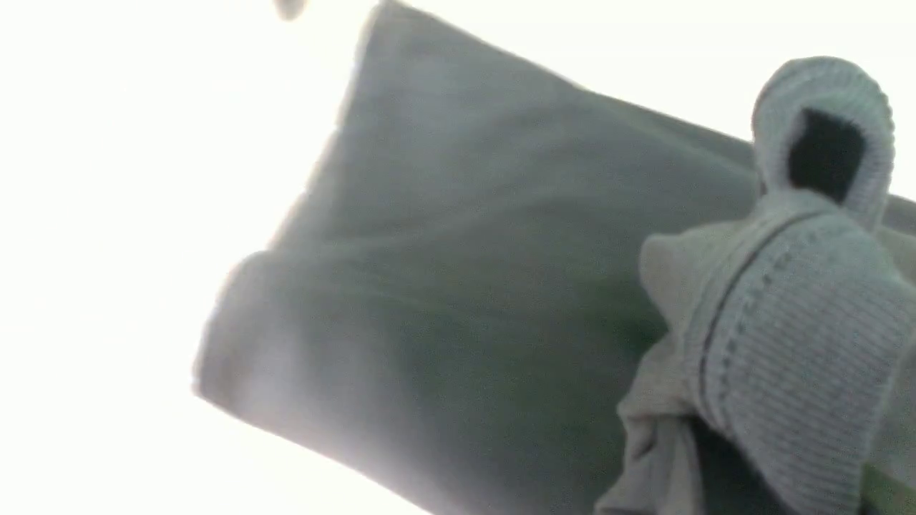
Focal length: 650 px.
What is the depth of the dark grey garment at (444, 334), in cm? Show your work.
Physical span ≈ 21.5 cm
Opposite edges: (374, 479), (568, 83)
Apparent span = √((568 − 374)² + (479 − 83)²) = 441 px
Depth = focal length × physical span ÷ apparent span = 650 × 21.5 ÷ 441 = 31.7 cm
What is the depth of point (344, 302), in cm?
31.5
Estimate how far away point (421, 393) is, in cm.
29.7
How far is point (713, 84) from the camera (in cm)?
32.7
